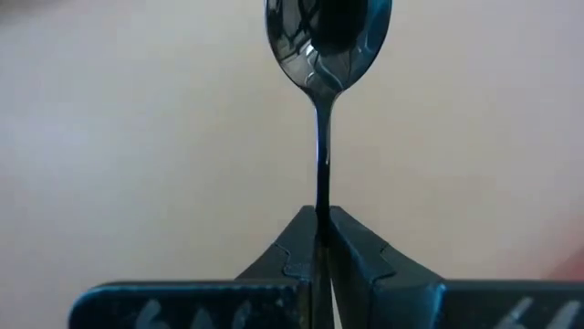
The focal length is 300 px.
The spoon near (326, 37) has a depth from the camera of 8.5 cm.
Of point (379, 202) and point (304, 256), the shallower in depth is point (304, 256).
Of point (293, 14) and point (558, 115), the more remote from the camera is point (558, 115).
